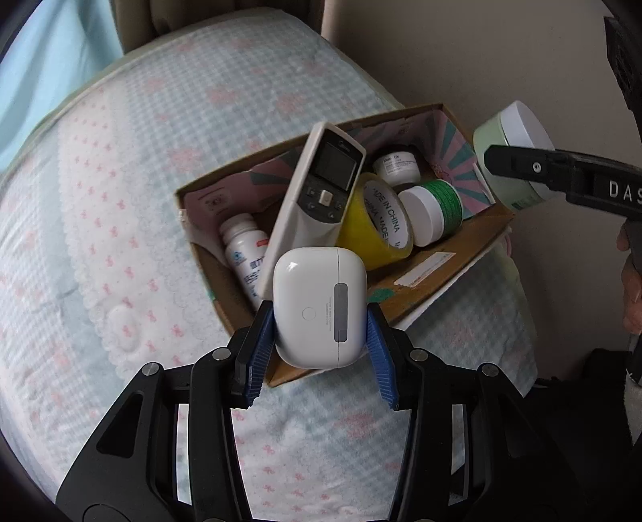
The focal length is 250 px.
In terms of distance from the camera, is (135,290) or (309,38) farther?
(309,38)

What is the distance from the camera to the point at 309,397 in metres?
0.247

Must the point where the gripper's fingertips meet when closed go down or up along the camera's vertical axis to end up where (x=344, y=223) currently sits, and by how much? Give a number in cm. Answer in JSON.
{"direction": "up", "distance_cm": 5.5}

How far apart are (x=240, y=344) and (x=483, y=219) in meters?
0.306

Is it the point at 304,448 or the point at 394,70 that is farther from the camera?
the point at 394,70

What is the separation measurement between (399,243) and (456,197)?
89 mm

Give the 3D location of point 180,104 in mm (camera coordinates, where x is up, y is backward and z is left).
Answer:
(220, -294, 221)

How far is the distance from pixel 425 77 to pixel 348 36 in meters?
0.275

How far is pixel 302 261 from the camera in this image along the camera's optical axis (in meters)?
0.108

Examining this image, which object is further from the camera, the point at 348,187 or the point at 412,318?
the point at 348,187

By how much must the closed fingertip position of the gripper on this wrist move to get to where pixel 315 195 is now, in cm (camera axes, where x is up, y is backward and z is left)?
(7.5, -6.5, 0.4)

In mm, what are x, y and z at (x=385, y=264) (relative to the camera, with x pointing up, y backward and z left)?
(-18, -239, -63)

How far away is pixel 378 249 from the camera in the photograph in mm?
225

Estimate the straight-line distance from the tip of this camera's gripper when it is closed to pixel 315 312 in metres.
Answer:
0.028

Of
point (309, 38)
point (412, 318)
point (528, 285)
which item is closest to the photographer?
point (412, 318)

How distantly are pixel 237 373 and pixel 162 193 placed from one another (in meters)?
0.283

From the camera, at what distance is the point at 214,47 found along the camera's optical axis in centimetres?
32.8

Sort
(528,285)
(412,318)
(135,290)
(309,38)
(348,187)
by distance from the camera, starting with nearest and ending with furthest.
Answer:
(412,318) → (348,187) → (135,290) → (309,38) → (528,285)

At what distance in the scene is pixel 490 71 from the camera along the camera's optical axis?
29.8cm

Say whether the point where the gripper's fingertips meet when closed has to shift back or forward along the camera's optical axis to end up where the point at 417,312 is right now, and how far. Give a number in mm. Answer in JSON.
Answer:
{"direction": "forward", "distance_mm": 62}

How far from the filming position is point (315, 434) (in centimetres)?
23.4

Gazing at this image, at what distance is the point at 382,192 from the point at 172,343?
30.1cm

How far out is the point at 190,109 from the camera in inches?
11.58

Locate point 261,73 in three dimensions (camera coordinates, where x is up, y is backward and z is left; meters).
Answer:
(0.286, -0.329, 0.101)

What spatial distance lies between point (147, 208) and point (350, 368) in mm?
319

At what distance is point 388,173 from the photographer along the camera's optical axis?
10.55 inches

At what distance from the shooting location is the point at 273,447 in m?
0.222
